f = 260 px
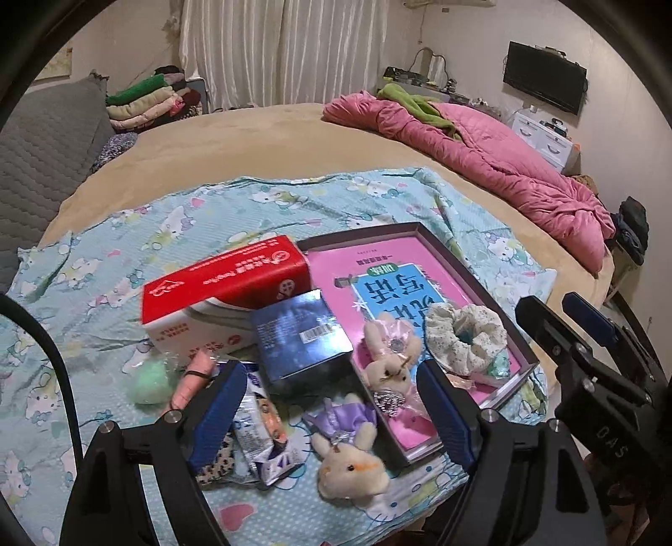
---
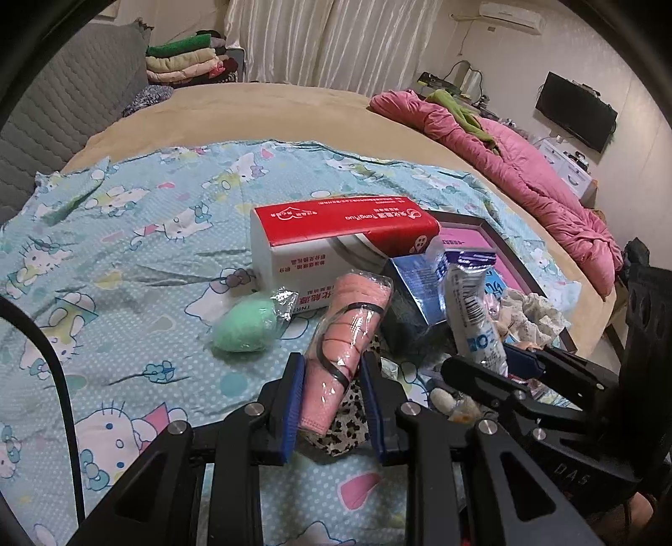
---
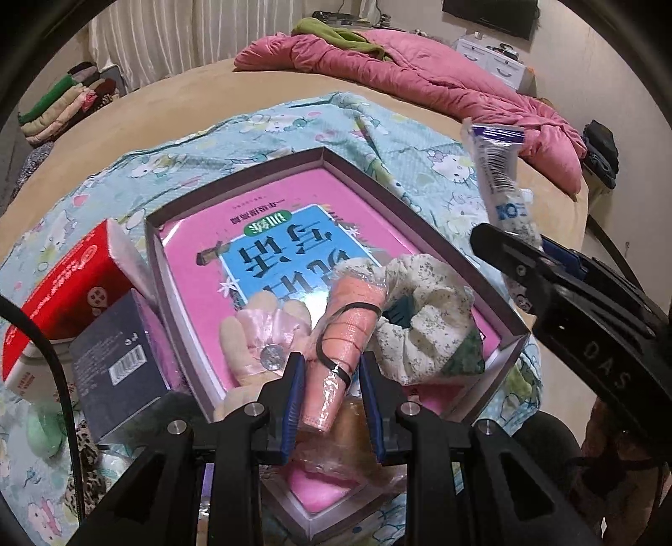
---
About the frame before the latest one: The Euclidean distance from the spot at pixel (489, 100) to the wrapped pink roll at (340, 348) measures 3.240 m.
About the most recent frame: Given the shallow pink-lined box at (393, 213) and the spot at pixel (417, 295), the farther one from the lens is the shallow pink-lined box at (393, 213).
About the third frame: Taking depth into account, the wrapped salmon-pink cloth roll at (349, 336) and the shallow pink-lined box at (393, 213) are 0.170 m apart.
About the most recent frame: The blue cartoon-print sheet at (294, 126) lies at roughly 0.374 m from the camera.
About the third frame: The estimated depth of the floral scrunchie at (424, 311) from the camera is 0.155 m.
